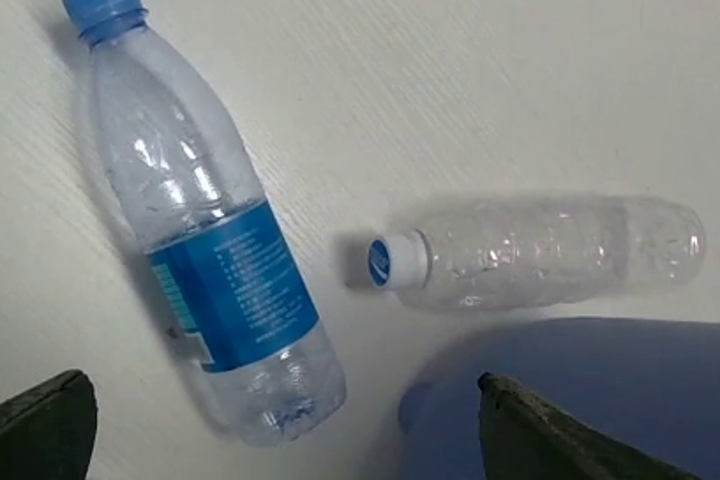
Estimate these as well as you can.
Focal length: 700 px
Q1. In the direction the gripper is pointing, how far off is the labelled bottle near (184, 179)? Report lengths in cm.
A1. 17.0

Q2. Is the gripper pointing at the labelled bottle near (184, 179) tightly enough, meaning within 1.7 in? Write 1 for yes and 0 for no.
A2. 0

